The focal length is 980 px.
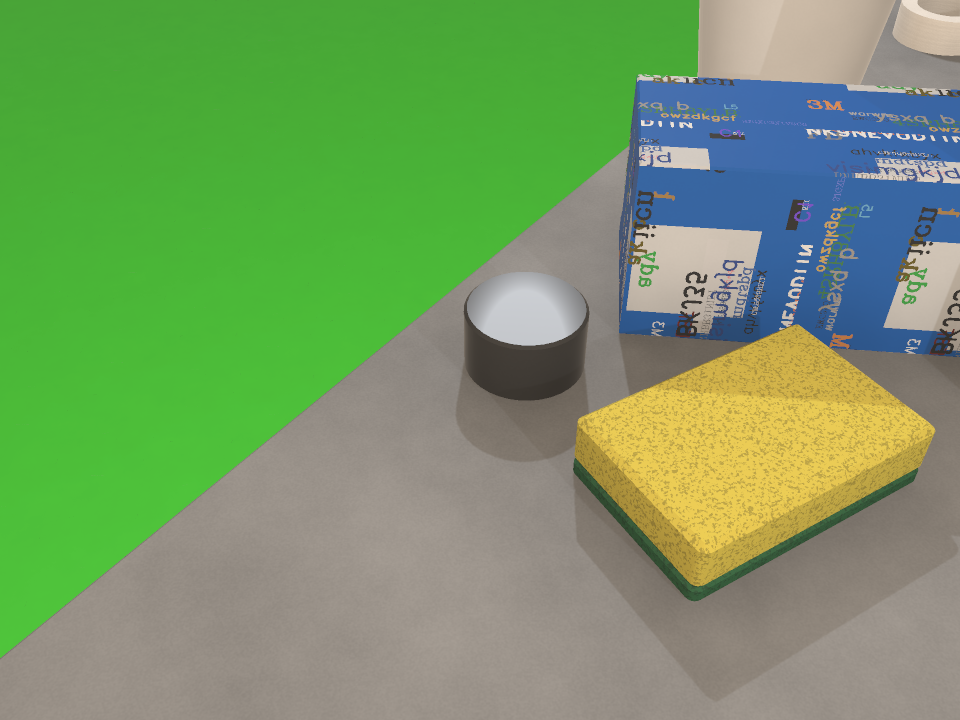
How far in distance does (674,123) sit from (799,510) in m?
0.141

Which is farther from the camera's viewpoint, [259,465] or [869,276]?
[869,276]

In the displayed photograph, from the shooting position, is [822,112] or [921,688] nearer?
[921,688]

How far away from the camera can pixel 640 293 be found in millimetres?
350

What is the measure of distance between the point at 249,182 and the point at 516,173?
0.612m

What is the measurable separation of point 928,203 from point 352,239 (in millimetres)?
1802

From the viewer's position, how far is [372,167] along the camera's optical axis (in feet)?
7.485

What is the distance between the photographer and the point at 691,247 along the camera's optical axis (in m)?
0.335

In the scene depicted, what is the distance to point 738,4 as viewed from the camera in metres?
0.392

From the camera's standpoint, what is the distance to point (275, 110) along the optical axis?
8.190 ft

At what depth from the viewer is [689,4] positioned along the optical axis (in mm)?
3034

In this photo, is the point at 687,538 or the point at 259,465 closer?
the point at 687,538

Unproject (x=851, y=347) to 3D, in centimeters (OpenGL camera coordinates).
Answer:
(13.5, 0.5, -35.5)

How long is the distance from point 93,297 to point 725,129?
178.1 cm

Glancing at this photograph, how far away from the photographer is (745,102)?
0.349 metres

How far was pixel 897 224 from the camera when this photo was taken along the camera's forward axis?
0.320m

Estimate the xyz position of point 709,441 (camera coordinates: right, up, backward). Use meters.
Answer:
(0.068, -0.024, -0.288)
